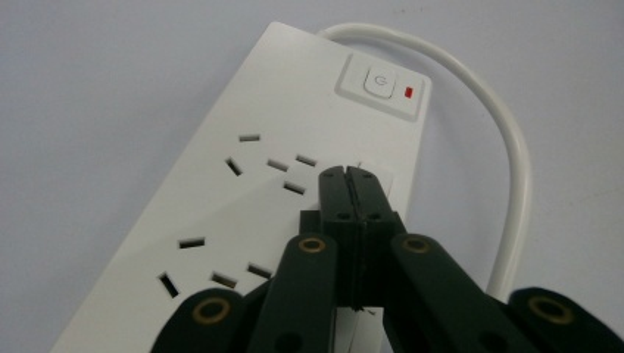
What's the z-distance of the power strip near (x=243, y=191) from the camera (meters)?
0.111 meters
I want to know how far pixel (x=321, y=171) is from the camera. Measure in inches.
4.7 inches
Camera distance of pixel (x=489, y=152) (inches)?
6.7 inches
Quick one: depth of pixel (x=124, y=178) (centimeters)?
13.3 centimeters
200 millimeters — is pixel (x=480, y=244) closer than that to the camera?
Yes
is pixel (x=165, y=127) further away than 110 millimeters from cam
Yes
